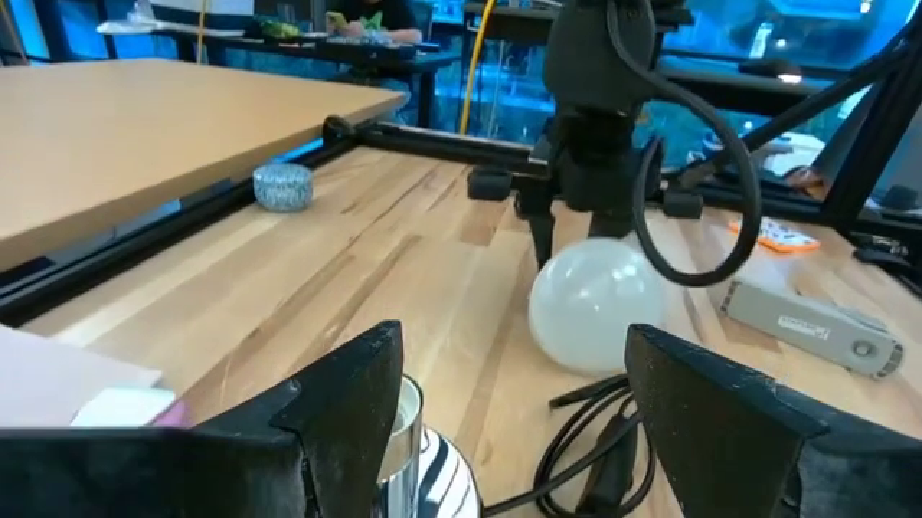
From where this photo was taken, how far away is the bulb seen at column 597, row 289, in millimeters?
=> about 284 mm
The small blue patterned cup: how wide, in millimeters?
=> about 62 mm
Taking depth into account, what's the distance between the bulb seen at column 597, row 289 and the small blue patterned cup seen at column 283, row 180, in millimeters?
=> about 377 mm
